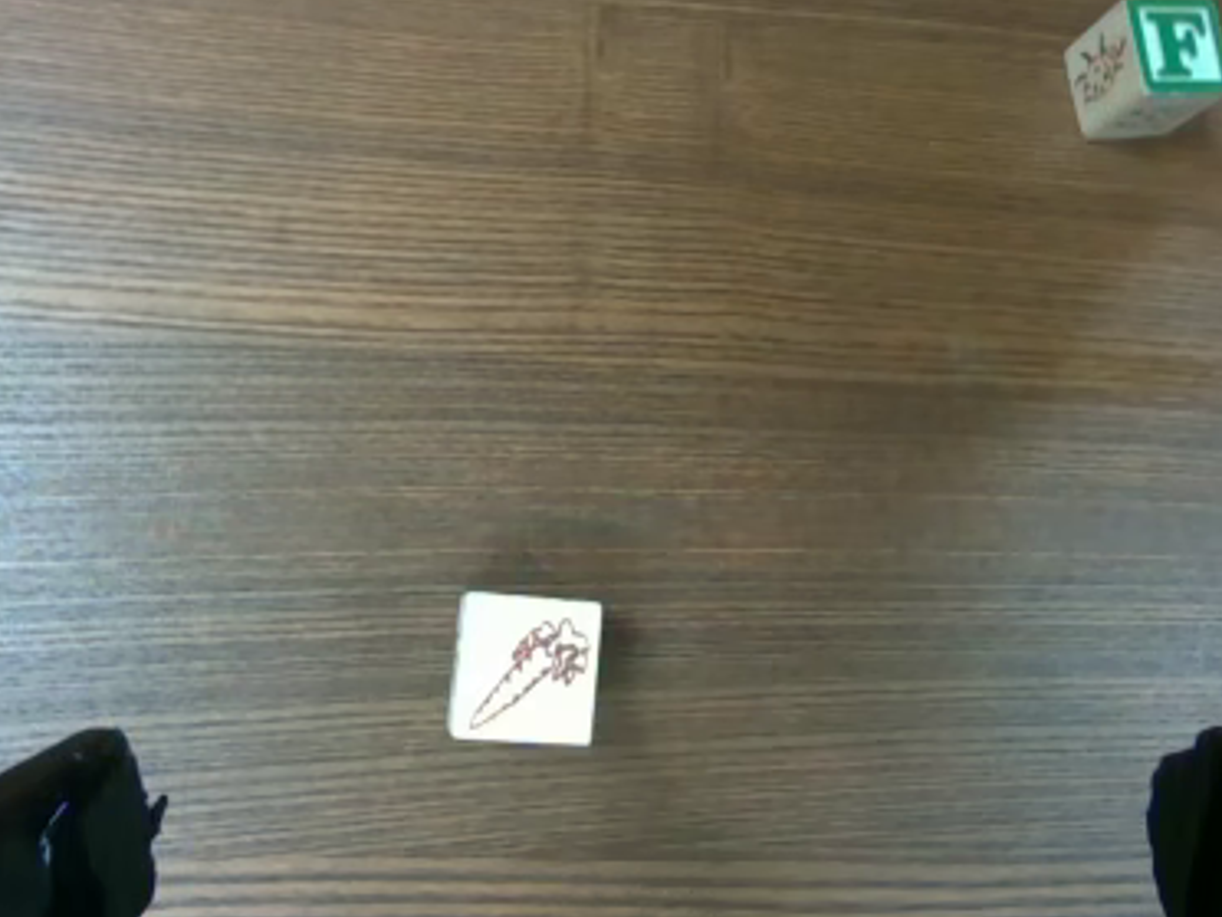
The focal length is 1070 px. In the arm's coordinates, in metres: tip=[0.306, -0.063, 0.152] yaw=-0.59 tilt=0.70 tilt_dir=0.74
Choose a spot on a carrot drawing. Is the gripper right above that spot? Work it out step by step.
Carrot drawing: pixel (527, 668)
Going straight down, the gripper lands at: (534, 703)
Gap right in the image ≈ -0.001 m
Gap up in the image ≈ 0.007 m
Image right, in the arm's axes = (cos(yaw), sin(yaw)) = (cos(-0.59), sin(-0.59)) = (0.831, -0.556)
Image up, in the arm's axes = (-sin(yaw), cos(yaw)) = (0.556, 0.831)
Move = gap right × image right + gap up × image up = -0.001 × (0.831, -0.556) + 0.007 × (0.556, 0.831) = (0.003, 0.006) m
New position = tip + move = (0.306, -0.063) + (0.003, 0.006) = (0.309, -0.057) m
Distance to move = √(0.003² + 0.006²) = 0.007 m
Lined up (within 0.02 m)? 0.007 < 0.02, so yes
